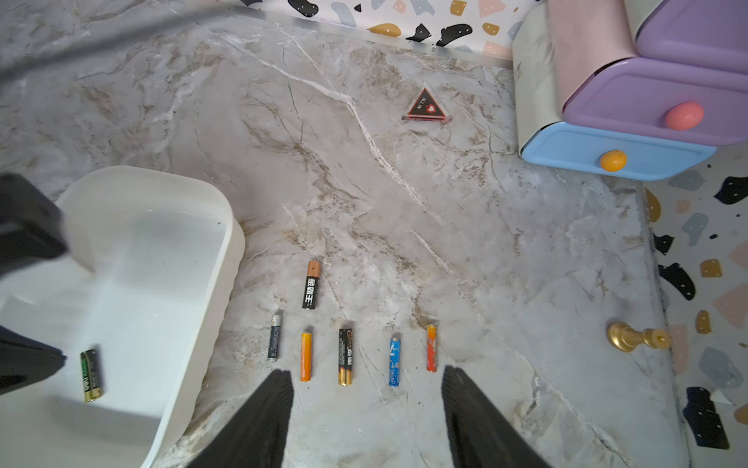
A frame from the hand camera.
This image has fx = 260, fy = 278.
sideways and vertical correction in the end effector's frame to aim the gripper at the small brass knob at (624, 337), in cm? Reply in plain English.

The alignment correction needed for the small brass knob at (624, 337) in the gripper's frame is 27.4 centimeters to the right and 13.2 centimeters down.

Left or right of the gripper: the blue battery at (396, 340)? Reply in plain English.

Right!

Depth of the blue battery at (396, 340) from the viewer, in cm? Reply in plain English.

The camera is 27.7 centimeters from the blue battery at (396, 340).

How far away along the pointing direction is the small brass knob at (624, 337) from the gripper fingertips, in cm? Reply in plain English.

Around 14.5 centimeters to go.

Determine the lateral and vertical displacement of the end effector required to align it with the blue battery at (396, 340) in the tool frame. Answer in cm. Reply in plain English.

The in-plane displacement from the gripper axis to the blue battery at (396, 340) amounts to 2.7 centimeters to the right and 13.0 centimeters down.

